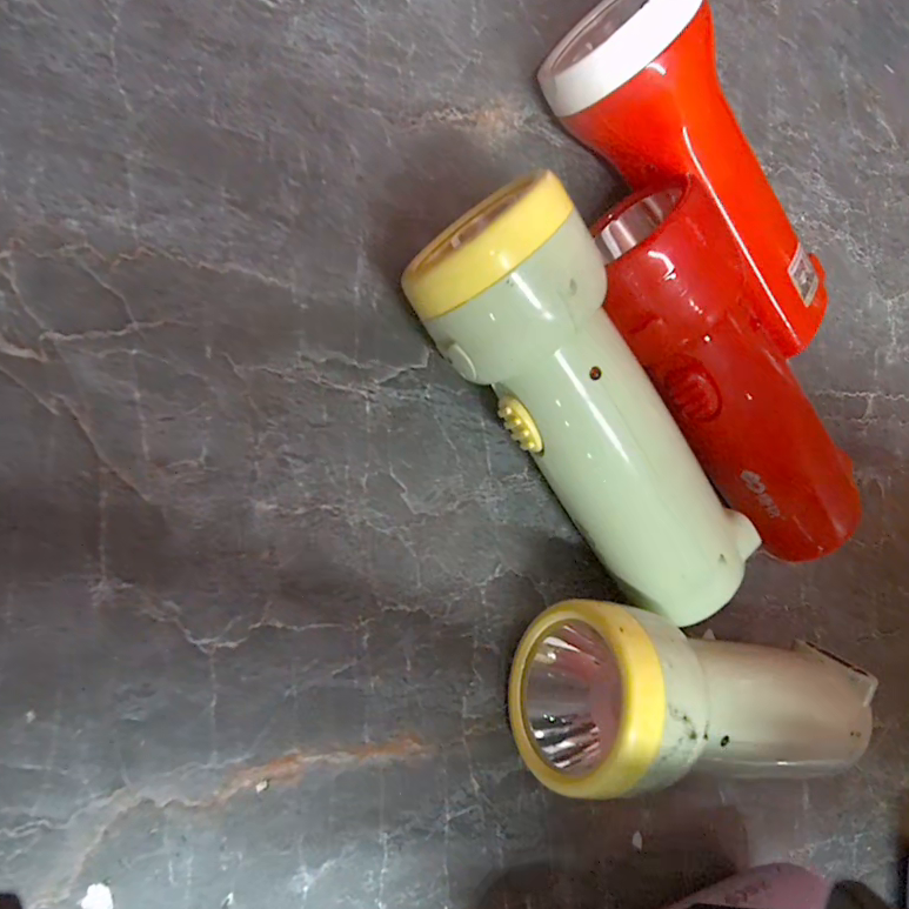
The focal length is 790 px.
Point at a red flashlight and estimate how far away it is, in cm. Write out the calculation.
Location: (775, 462)
Endpoints: (629, 196), (816, 556)
Size in the image = sqrt((816 - 629)^2 + (556 - 196)^2) = 406 px
Actual size: about 12.2 cm
Depth = focal length * actual size / size in the image = 790 * 12.2 / 406 = 23.7 cm
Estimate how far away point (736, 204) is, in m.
0.240
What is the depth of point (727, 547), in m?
0.218
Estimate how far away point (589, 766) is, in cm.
18.8
